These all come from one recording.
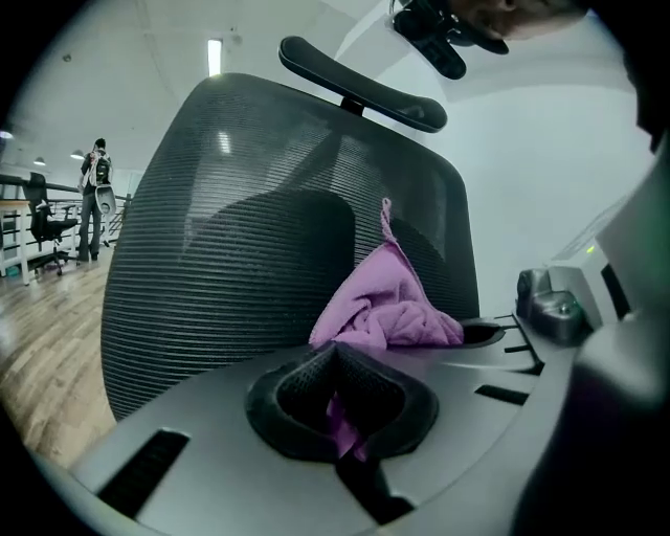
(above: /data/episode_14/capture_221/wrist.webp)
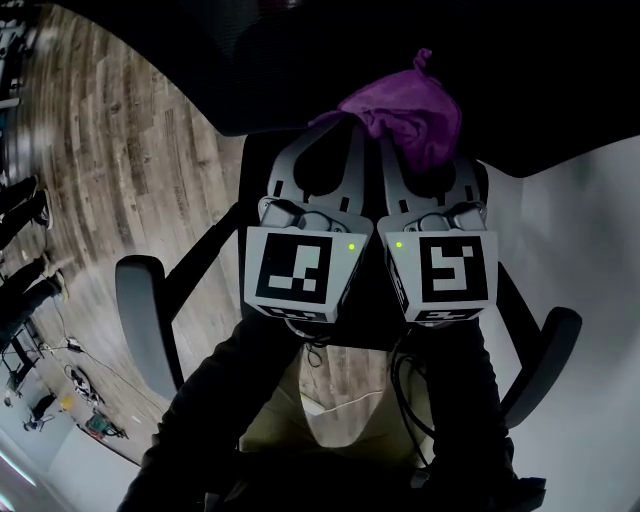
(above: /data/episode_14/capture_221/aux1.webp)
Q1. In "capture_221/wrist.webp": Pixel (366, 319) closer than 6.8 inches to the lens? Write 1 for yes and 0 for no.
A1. 1

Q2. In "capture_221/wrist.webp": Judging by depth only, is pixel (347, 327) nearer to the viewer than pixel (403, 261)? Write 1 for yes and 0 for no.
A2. 1

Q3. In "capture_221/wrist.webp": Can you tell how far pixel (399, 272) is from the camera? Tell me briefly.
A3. The depth is 5.3 inches.

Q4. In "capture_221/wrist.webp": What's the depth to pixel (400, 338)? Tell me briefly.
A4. It's 4.4 inches away.

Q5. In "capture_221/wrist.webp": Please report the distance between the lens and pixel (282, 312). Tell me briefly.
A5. It's roughly 4.4 inches from the lens.

